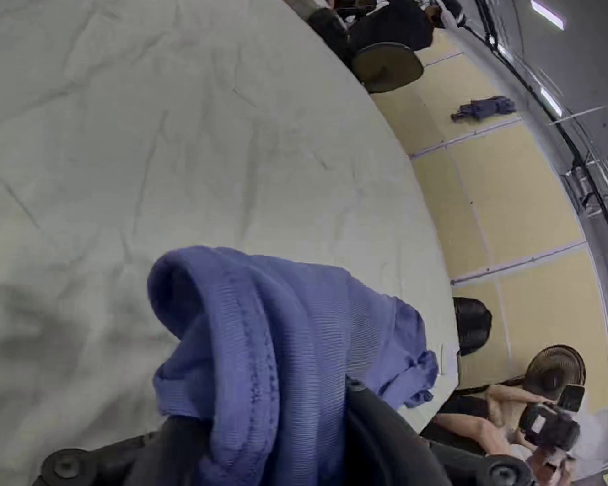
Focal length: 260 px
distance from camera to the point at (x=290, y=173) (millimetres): 286
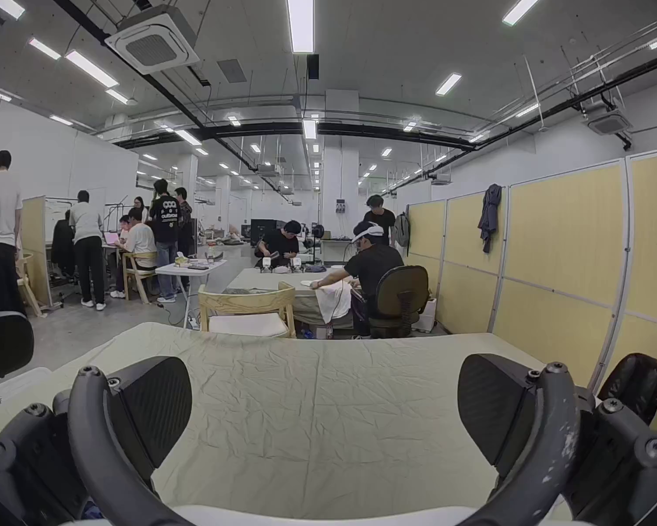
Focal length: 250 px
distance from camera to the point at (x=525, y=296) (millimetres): 1283
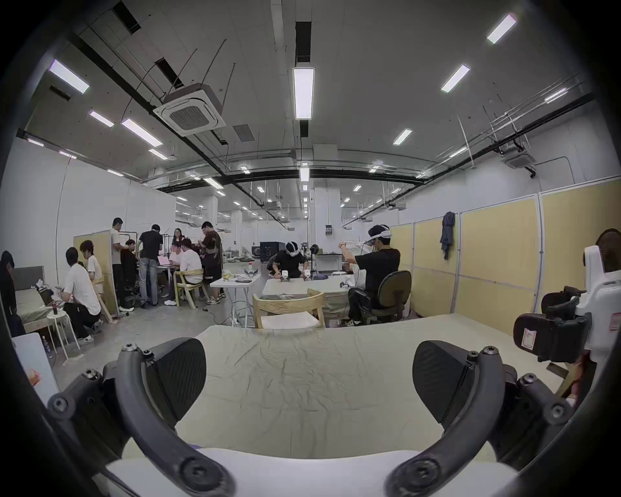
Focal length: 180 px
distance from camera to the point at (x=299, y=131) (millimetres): 5724
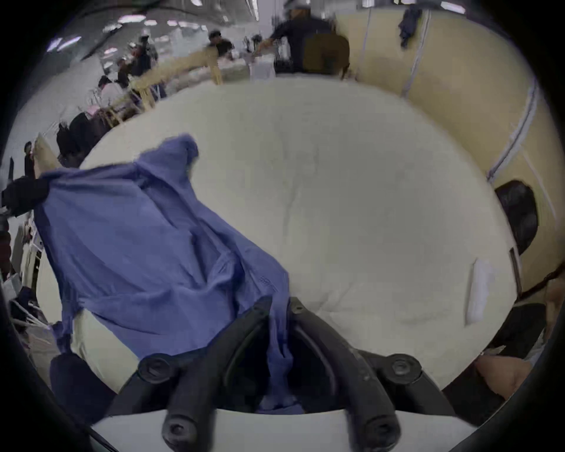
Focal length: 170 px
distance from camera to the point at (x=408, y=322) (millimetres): 154
